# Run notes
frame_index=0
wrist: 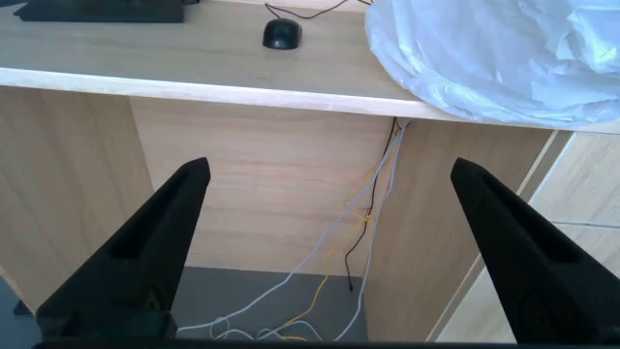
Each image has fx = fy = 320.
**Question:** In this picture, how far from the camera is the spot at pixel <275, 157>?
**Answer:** about 87.8 cm

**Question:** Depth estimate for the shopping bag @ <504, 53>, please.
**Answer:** about 25.3 cm

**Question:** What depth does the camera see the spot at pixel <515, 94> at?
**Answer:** about 25.9 cm

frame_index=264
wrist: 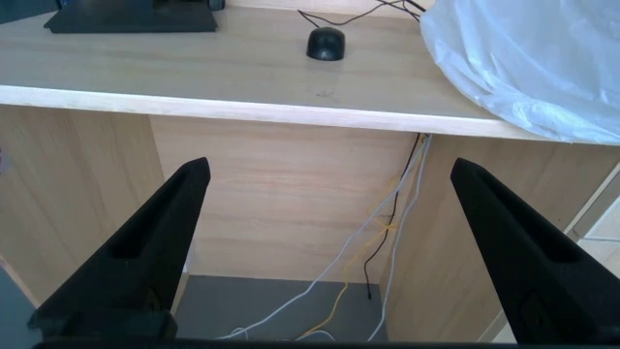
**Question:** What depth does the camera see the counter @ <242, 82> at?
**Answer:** about 33.0 cm

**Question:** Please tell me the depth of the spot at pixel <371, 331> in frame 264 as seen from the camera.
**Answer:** about 103.8 cm

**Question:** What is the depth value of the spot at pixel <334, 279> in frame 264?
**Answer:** about 114.0 cm

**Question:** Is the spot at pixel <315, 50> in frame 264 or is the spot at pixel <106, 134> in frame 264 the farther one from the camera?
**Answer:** the spot at pixel <106, 134> in frame 264

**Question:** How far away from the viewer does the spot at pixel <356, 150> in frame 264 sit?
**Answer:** about 81.9 cm

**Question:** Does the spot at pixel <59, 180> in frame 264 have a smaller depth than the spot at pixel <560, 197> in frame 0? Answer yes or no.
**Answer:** no

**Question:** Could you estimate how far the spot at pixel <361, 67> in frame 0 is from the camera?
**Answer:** about 38.8 cm

